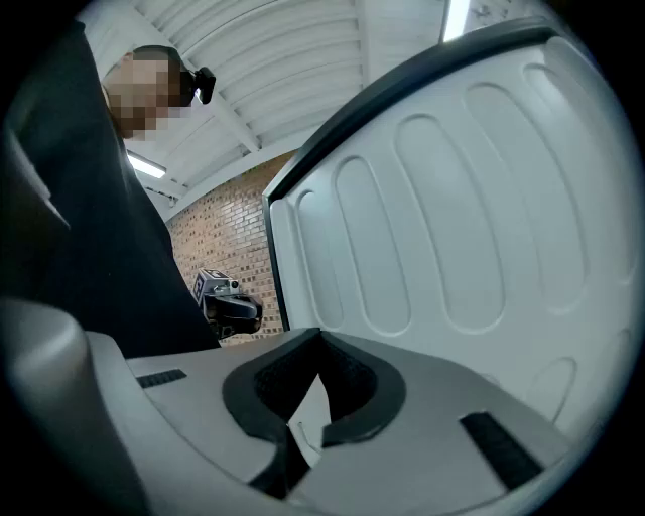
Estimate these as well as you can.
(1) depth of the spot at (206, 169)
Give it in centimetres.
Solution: 169.6 centimetres
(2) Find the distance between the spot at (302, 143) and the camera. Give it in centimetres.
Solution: 148.6 centimetres
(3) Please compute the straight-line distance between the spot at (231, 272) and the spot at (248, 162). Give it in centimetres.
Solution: 134.7 centimetres
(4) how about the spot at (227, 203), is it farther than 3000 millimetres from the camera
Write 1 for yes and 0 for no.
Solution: 0
